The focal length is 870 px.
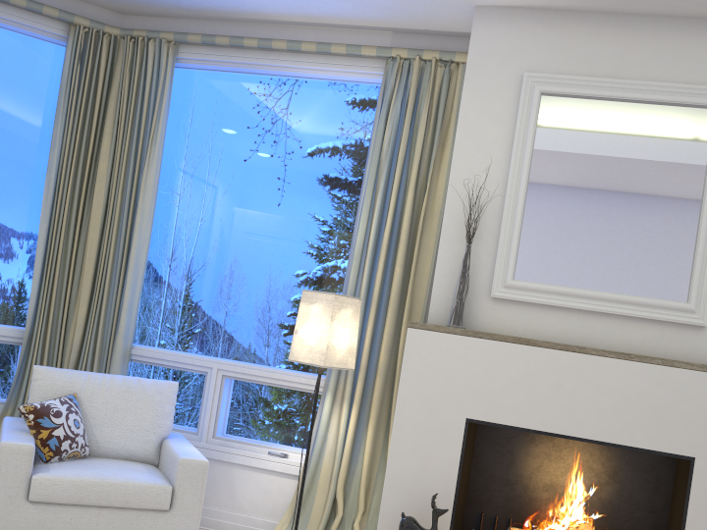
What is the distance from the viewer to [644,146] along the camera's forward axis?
350 centimetres

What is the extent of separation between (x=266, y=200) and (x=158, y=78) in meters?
0.83

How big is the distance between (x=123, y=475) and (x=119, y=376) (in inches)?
23.0

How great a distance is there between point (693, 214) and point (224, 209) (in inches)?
87.8

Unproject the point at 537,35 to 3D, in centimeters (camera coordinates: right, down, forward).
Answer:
(77, -95, 366)

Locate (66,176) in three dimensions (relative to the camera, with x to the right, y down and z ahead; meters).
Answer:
(-1.44, -0.44, 4.41)

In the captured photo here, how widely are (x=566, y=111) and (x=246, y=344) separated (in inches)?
74.1

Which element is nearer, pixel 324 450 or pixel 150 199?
pixel 324 450

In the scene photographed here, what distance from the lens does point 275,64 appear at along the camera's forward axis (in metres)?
4.35

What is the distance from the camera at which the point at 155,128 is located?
174 inches

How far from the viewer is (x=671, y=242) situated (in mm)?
3431

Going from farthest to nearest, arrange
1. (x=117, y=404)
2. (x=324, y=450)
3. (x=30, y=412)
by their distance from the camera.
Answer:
(x=324, y=450), (x=117, y=404), (x=30, y=412)

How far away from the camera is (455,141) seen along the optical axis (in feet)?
12.1

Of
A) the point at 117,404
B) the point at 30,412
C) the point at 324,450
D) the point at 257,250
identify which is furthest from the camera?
the point at 257,250

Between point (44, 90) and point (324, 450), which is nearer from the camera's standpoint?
point (324, 450)

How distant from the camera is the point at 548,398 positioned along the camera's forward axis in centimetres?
339

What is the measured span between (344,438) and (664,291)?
1.54 m

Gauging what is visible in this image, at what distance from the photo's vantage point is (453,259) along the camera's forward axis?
364 centimetres

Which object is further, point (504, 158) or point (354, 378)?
point (354, 378)

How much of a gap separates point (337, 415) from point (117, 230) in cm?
148

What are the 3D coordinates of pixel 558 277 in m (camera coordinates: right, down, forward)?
(0.83, 0.05, 3.52)

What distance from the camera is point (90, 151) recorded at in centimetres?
446

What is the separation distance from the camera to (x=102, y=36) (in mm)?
4487
